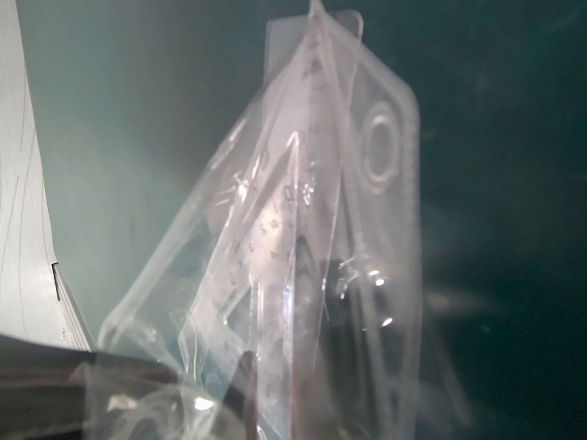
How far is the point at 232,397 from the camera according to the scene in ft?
0.246

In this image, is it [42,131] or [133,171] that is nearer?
[133,171]

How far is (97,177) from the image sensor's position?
232 mm

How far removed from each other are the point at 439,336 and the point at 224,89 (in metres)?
0.095

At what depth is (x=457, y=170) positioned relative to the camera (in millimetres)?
63

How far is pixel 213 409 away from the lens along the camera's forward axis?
10.7 cm

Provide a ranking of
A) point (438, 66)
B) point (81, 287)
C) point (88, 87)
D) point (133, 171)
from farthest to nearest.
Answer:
point (81, 287), point (88, 87), point (133, 171), point (438, 66)

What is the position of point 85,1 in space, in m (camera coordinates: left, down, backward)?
(0.142, -0.138, -0.182)

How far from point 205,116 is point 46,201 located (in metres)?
0.530

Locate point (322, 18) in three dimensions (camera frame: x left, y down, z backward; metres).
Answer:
(-0.007, -0.047, -0.074)

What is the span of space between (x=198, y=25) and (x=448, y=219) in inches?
4.13

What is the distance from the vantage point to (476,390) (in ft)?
0.228

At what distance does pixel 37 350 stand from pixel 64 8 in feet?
0.888

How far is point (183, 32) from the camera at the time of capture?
11.4cm

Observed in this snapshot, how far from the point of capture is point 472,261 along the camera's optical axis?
6.5 centimetres

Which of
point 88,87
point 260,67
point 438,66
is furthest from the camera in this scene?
point 88,87

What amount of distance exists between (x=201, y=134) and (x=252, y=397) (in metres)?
0.103

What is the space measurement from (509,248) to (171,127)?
0.132m

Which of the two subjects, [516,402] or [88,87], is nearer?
[516,402]

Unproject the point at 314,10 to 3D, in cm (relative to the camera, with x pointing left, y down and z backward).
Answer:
(-0.5, -5.0, -7.4)

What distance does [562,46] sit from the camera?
49 millimetres

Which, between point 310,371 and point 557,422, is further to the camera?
point 310,371

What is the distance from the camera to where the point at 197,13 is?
106 mm
